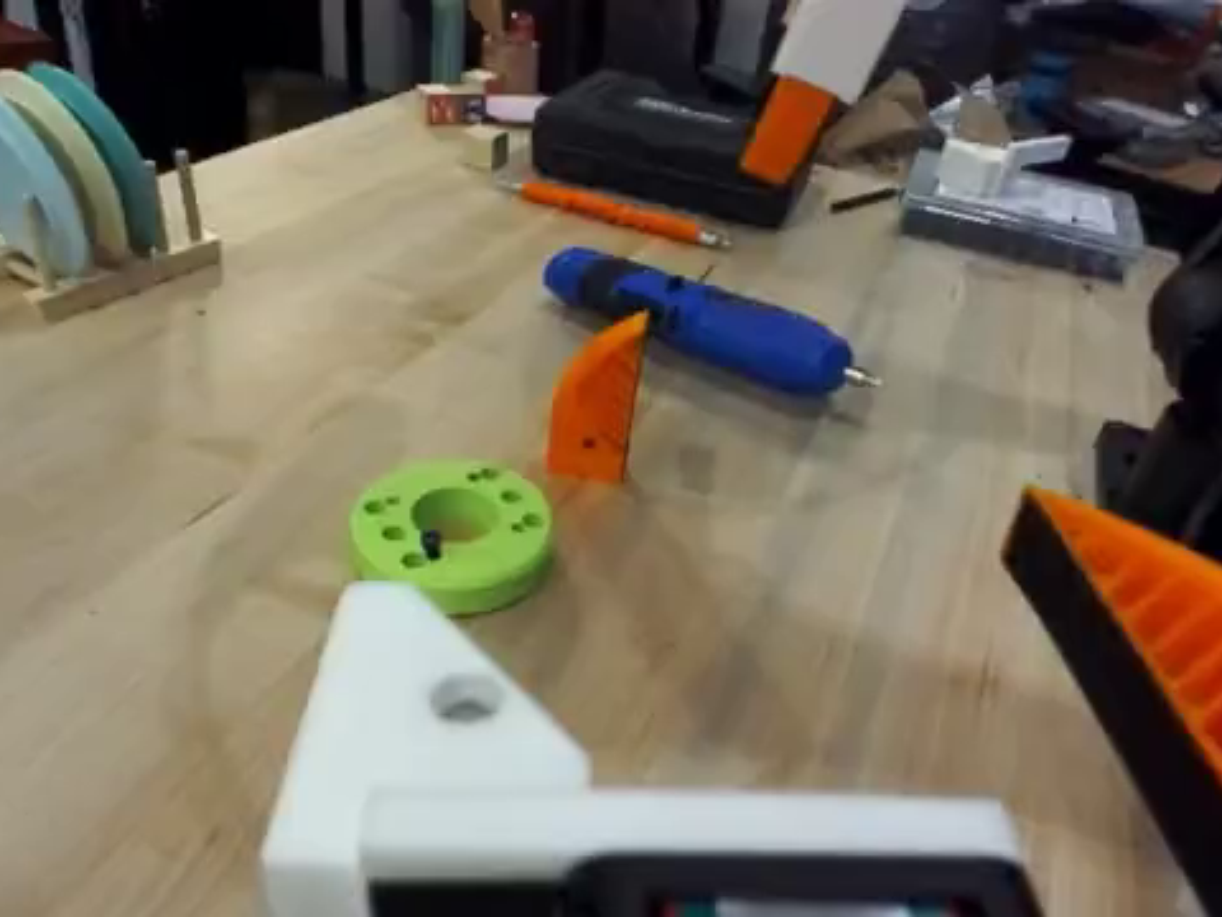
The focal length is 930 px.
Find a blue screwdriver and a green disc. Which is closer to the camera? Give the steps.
Blue screwdriver: at (749, 334), depth ≈ 54.1 cm
Green disc: at (472, 500), depth ≈ 41.7 cm
Compare the depths: 41.7 < 54.1
Closer: green disc
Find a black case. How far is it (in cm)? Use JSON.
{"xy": [647, 143], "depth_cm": 76.5}
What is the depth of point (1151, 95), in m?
1.353
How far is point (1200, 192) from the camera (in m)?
1.210
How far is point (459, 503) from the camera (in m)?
0.418
